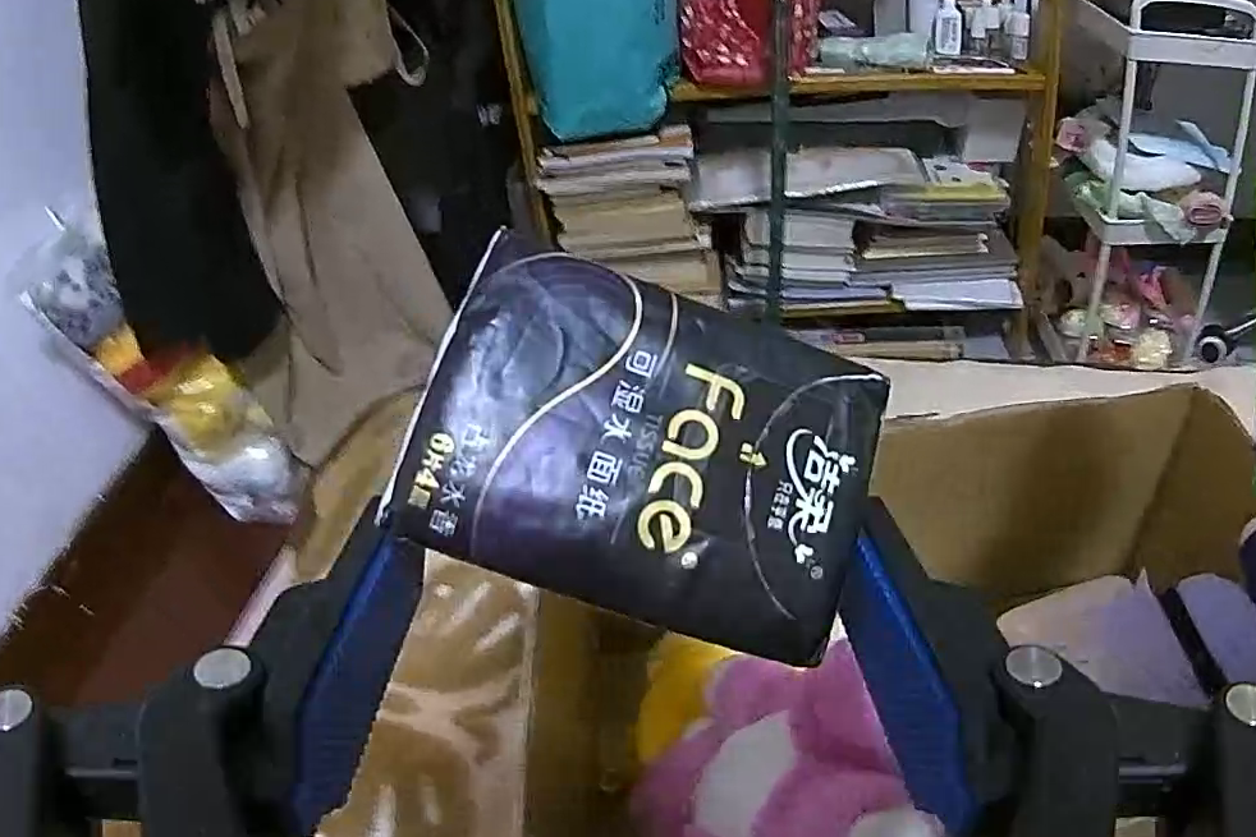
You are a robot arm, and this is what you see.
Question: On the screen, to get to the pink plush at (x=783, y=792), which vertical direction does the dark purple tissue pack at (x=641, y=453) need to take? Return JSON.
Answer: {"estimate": "down"}

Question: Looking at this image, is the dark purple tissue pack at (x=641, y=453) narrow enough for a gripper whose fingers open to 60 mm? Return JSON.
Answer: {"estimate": true}

